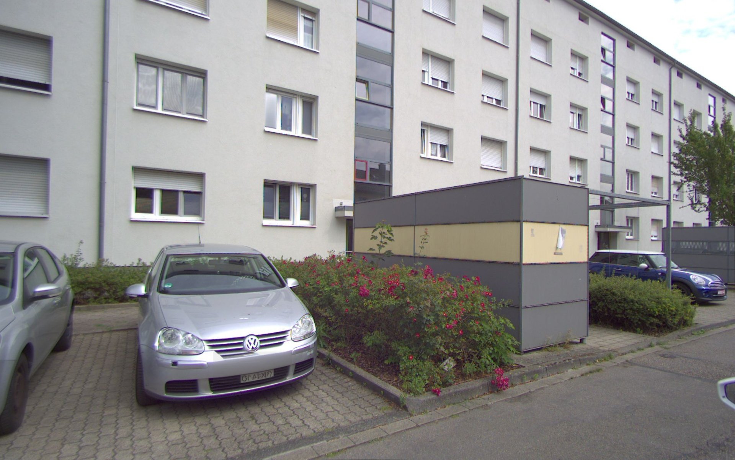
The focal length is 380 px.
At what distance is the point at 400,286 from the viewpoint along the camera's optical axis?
4.43 m

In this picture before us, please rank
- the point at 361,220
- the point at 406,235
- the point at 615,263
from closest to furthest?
the point at 406,235, the point at 361,220, the point at 615,263

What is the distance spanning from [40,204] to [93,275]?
2.77m

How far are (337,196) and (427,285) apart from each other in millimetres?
8756

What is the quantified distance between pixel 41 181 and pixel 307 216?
6.77m

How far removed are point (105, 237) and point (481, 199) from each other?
358 inches

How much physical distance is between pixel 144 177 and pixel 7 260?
270 inches

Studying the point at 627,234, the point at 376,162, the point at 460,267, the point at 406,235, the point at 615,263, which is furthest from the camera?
the point at 627,234

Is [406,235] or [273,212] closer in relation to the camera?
[406,235]

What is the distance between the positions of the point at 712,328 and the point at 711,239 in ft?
39.6

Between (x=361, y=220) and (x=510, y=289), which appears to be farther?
(x=361, y=220)

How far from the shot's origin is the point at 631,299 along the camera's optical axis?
21.7ft

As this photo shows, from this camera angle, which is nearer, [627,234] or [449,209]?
[449,209]

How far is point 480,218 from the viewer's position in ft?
18.1

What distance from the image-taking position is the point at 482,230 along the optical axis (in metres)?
5.44

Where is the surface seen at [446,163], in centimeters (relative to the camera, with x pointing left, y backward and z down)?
(-314, -1549, -272)

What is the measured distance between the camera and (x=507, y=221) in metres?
5.06

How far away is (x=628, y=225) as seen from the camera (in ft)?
80.2

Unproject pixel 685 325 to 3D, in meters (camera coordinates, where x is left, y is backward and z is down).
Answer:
(-5.64, -6.74, 1.59)

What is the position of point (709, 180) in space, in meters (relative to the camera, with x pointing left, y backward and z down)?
(-17.47, -19.40, -2.59)

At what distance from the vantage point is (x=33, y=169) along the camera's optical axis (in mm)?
8884

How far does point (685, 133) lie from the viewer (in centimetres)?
2005

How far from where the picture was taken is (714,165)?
61.1ft
